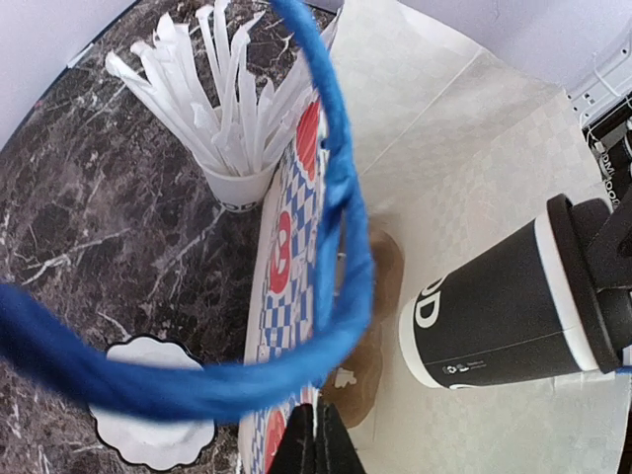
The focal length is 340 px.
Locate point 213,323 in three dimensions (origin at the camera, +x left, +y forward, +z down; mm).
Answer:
(102, 351, 93)

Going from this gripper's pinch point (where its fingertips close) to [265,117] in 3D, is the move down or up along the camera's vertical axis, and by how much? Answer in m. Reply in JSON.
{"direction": "up", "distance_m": 0.146}

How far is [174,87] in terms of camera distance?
8.24 inches

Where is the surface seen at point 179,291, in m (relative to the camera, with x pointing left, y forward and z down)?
(0.143, 0.355, 0.060)

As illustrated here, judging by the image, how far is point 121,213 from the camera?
0.370 metres

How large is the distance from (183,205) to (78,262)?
0.491 ft

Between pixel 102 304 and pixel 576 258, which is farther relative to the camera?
pixel 102 304

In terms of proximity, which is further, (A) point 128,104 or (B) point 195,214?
(A) point 128,104

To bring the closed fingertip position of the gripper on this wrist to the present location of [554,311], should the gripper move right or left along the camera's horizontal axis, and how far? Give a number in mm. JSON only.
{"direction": "right", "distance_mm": 93}

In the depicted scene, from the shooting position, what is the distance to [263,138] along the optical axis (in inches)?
10.48

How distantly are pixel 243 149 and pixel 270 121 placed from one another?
0.039 meters

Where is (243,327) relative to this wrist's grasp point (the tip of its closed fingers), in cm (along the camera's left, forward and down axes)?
(7.2, 26.3, 4.3)

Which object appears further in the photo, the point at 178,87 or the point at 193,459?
the point at 193,459

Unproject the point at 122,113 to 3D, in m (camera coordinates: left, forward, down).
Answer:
(0.264, 0.412, -0.178)

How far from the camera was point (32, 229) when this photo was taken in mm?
340

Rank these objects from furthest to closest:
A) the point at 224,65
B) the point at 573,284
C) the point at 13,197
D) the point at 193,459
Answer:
1. the point at 13,197
2. the point at 193,459
3. the point at 224,65
4. the point at 573,284

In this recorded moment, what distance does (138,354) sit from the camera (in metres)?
0.300

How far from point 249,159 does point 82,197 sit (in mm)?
251

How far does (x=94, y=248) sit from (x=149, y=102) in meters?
0.233

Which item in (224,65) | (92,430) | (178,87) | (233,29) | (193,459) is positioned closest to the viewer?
(178,87)

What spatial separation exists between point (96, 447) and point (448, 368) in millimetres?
376

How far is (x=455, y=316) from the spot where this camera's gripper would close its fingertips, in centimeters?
9.3

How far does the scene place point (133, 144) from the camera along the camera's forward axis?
1.312 feet

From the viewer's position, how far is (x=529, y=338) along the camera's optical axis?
117mm

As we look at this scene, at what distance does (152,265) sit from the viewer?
35.8 cm

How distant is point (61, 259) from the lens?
0.339m
